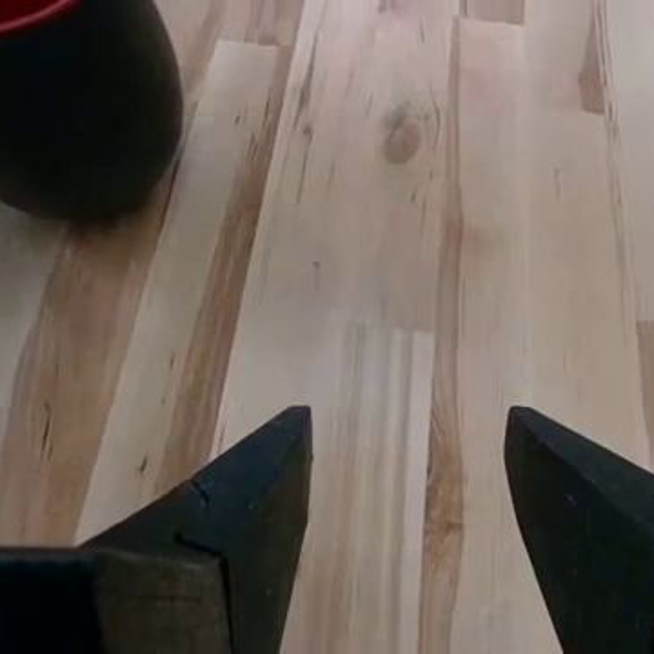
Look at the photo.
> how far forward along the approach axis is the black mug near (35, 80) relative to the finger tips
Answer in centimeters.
11.9
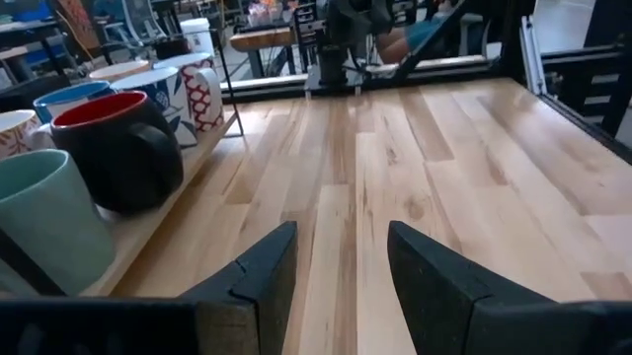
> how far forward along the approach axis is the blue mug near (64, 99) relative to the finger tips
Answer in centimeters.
26.4
